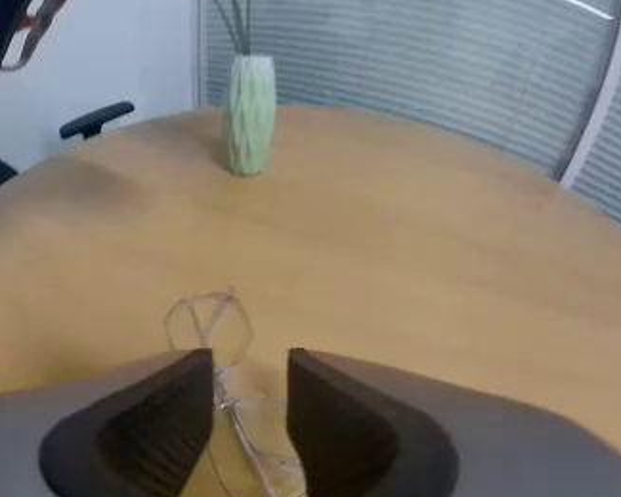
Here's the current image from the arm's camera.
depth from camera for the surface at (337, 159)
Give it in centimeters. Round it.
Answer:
Maybe 38 cm.
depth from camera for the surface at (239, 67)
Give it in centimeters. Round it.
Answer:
Maybe 23 cm.
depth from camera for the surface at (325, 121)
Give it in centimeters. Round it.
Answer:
Maybe 50 cm.
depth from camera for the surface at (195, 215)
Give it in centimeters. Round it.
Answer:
Maybe 24 cm.
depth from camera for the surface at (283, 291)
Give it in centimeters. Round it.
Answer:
Maybe 20 cm.
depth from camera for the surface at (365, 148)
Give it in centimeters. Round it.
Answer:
Maybe 43 cm.
